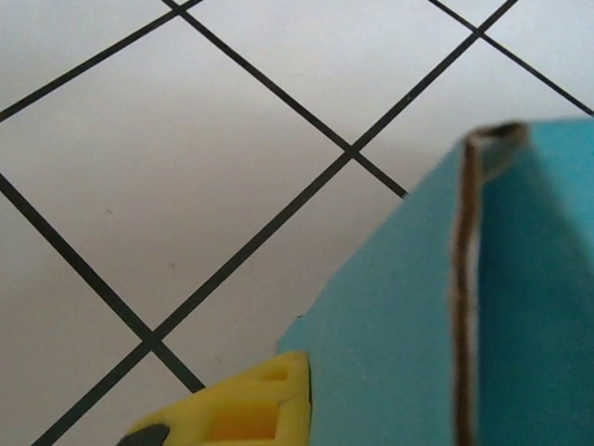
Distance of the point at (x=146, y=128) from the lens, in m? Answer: about 0.173 meters
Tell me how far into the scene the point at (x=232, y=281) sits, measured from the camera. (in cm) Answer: about 15.4 centimeters
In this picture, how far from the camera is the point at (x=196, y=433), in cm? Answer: about 6.4 centimeters
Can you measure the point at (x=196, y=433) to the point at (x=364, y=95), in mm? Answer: about 159 millimeters
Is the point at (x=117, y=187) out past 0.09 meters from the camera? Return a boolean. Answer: true
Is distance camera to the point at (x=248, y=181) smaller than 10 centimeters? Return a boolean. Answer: false
